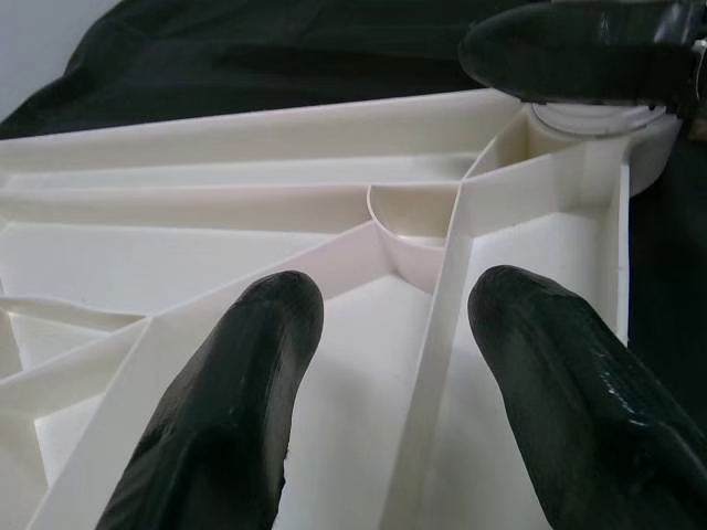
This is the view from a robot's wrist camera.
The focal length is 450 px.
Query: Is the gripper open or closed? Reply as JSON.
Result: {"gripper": "open"}
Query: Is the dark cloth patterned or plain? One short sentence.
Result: The dark cloth is plain, with some folds.
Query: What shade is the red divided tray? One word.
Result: White
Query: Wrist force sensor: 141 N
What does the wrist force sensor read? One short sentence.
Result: The wrist force sensor reads 141 N.
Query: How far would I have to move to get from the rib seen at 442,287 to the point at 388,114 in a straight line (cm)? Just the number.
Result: 9.7
